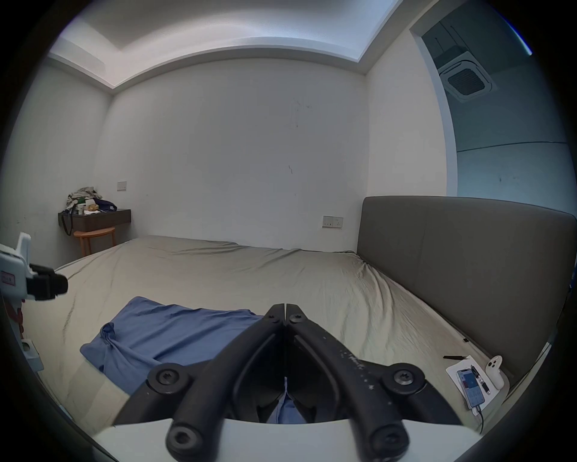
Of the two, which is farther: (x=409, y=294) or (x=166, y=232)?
(x=166, y=232)

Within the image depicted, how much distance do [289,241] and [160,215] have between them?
1.23m

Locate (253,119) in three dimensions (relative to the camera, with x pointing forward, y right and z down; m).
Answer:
(1.210, -0.293, -0.938)

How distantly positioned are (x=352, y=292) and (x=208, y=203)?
124.2cm

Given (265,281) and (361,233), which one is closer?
(265,281)

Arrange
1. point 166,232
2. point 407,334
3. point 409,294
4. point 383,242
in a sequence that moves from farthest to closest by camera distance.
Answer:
point 166,232 → point 383,242 → point 409,294 → point 407,334

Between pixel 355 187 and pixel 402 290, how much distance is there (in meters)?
0.92

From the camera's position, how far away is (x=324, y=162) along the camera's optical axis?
1.31 metres

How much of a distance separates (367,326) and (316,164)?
1.19 m

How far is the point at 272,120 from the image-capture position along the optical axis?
122.1 centimetres

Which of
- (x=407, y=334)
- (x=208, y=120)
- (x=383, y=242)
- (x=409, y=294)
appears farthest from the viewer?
(x=208, y=120)

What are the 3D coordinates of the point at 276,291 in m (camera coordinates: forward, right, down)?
(0.709, -0.054, 0.260)

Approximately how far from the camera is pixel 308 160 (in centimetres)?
129.6

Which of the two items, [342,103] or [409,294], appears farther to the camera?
[342,103]

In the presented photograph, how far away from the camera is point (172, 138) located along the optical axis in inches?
46.28

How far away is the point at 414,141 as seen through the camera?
0.74m

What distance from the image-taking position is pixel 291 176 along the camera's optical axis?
1312 millimetres

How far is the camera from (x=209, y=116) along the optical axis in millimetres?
1173

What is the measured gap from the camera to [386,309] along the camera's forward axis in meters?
0.59

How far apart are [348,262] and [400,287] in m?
0.45

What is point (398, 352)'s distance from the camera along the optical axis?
35.0cm

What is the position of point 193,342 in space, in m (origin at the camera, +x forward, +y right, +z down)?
(0.356, -0.261, 0.303)

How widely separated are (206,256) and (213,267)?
0.19 meters
